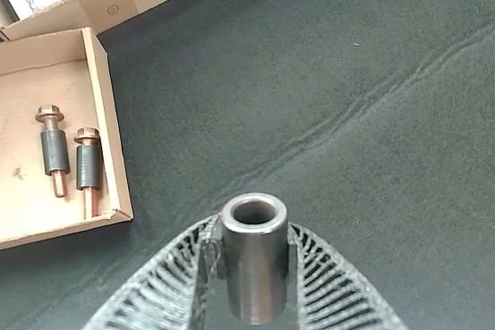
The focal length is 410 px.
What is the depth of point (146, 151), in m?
0.341
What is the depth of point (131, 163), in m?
0.338
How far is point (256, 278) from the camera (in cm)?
12.0
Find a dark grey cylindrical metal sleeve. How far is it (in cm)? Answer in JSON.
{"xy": [255, 272], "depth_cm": 11.9}
